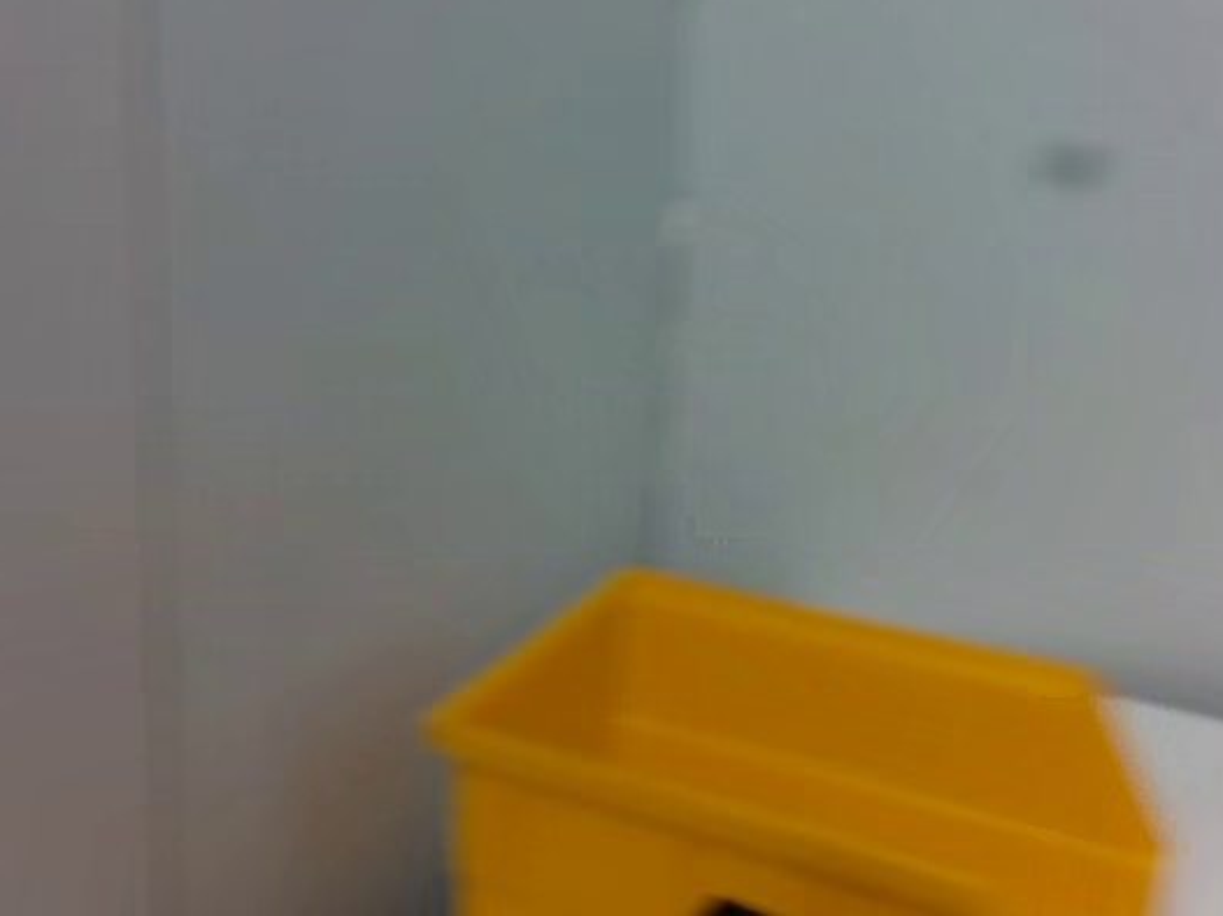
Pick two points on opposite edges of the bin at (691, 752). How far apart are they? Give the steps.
Real size: about 23.0 cm
Edge pixels: (435, 743), (1119, 743)
Apparent size = 1119 - 435 = 684 px
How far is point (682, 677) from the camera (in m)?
0.552
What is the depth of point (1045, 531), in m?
0.732
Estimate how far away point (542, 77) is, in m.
0.595
